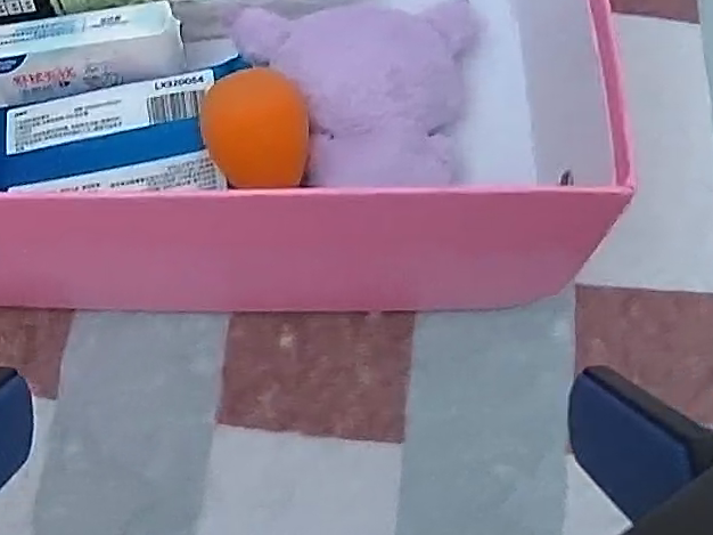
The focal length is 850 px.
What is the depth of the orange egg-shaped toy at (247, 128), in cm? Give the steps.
Physical size ≈ 3.9 cm
Opposite edges: (202, 130), (309, 126)
Apparent size = √((309 − 202)² + (130 − 126)²) = 107 px
Depth = focal length × physical size / apparent size = 850 × 3.9 / 107 = 31.0 cm
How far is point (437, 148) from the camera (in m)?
0.330
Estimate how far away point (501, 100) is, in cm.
36.2
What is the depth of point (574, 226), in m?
0.247
